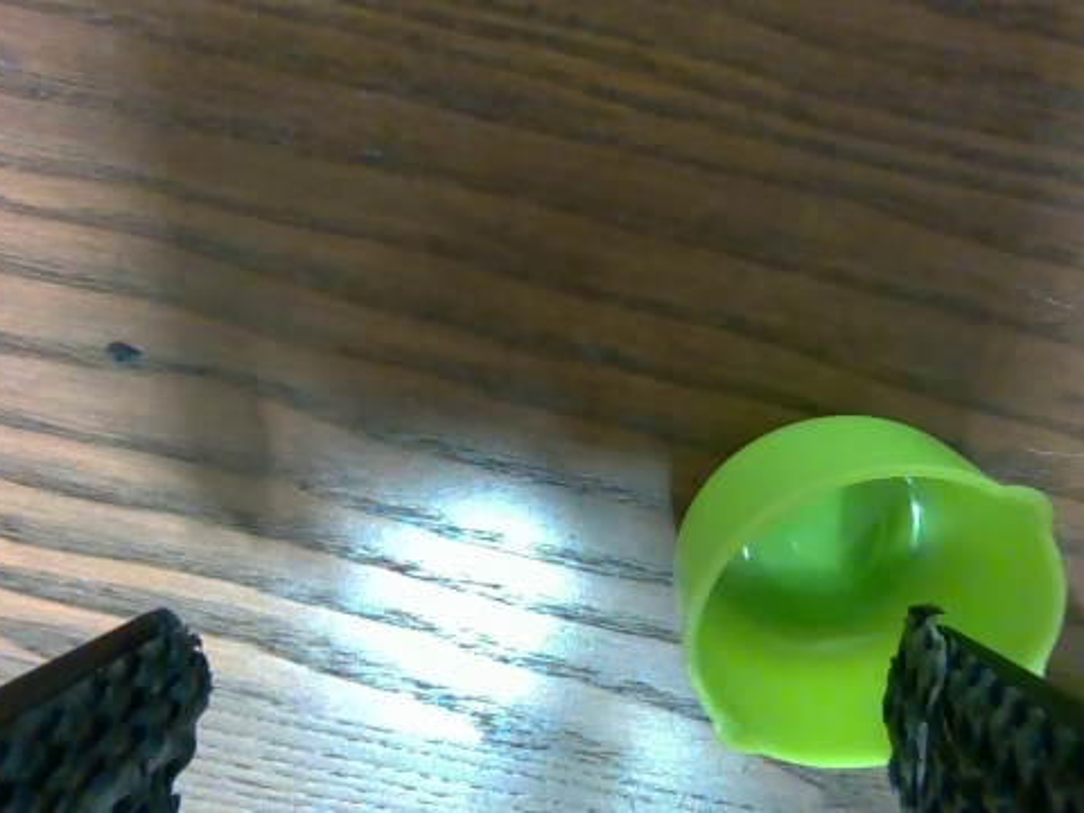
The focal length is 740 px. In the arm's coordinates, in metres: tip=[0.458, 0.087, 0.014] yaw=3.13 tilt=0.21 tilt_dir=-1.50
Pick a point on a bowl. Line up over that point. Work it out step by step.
Bowl: at (850, 527)
Where the gripper would land: (548, 583)
Gap right in the image ≈ 0.045 m
Gap up in the image ≈ 0.013 m
Image right, in the arm's axes = (cos(yaw), sin(yaw)) = (cos(3.13), sin(3.13)) = (-1.000, 0.012)
Image up, in the arm's axes = (-sin(yaw), cos(yaw)) = (-0.012, -1.000)
Move = gap right × image right + gap up × image up = 0.045 × (-1.000, 0.012) + 0.013 × (-0.012, -1.000) = (-0.045, -0.012) m
Goal = tip + move = (0.458, 0.087) + (-0.045, -0.012) = (0.413, 0.075) m
Distance to move = √((-0.045)² + (-0.012)²) = 0.047 m
Lined up already (within 0.02 m)? 0.047 ≥ 0.02, so no
